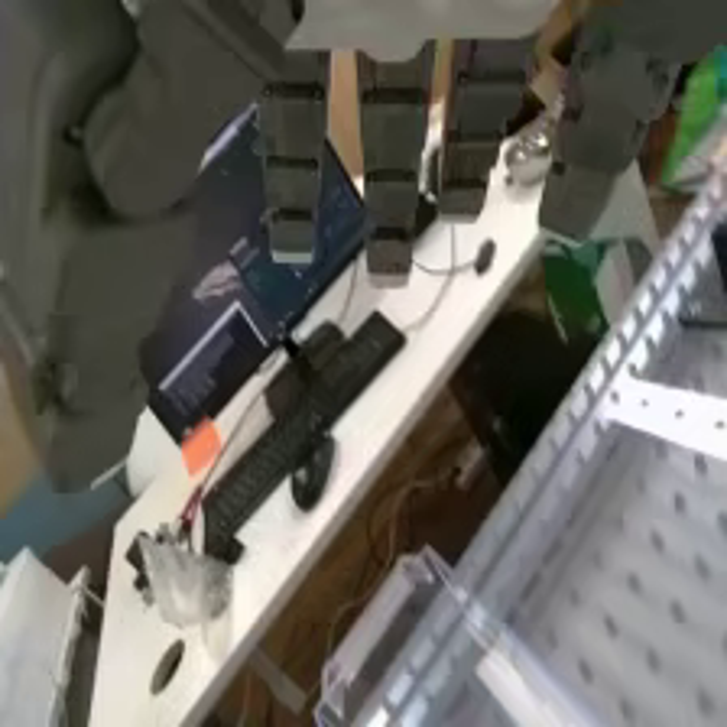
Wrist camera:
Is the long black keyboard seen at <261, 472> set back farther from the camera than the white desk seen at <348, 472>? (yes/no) yes
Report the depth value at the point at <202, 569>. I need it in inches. 25.7
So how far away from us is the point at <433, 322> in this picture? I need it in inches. 30.4
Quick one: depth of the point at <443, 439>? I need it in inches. 71.2
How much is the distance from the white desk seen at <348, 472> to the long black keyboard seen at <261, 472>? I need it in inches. 8.6
